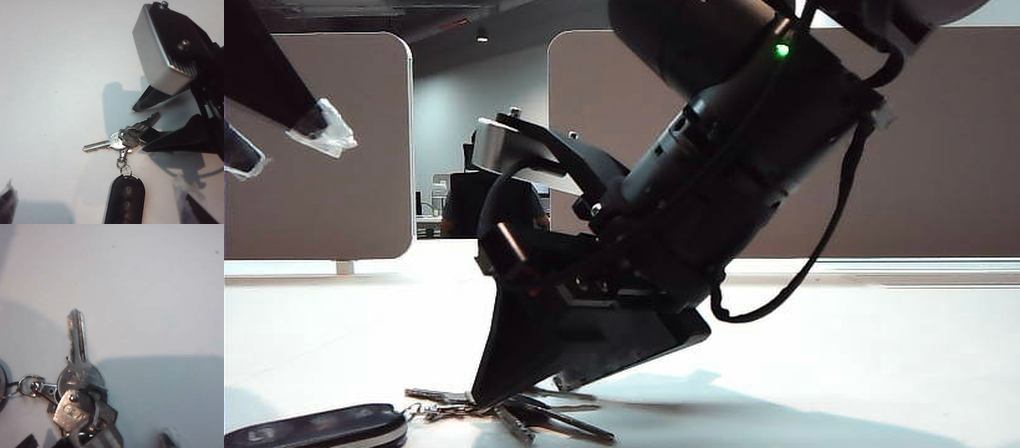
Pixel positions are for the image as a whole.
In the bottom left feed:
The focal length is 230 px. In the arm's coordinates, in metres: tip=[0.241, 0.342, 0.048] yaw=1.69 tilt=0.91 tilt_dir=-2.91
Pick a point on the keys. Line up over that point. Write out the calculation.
Keys: at (80, 394)
Going straight down, the gripper lands at: (104, 437)
Offset right in the picture ~ -0.012 m
Offset up in the picture ~ 0.019 m
Picture right, in the arm's axes = (cos(yaw), sin(yaw)) = (cos(1.69), sin(1.69)) = (-0.119, 0.993)
Picture up, in the arm's axes = (-sin(yaw), cos(yaw)) = (-0.993, -0.119)
Move = offset right * picture right + offset up * picture up = -0.012 * (-0.119, 0.993) + 0.019 * (-0.993, -0.119) = (-0.017, -0.014) m
Target = tip + move = (0.241, 0.342) + (-0.017, -0.014) = (0.224, 0.328) m
Length of the move = sqrt((-0.017)**2 + (-0.014)**2) = 0.022 m
Lined up before the move (within 0.02 m)? 0.022 >= 0.02, so no
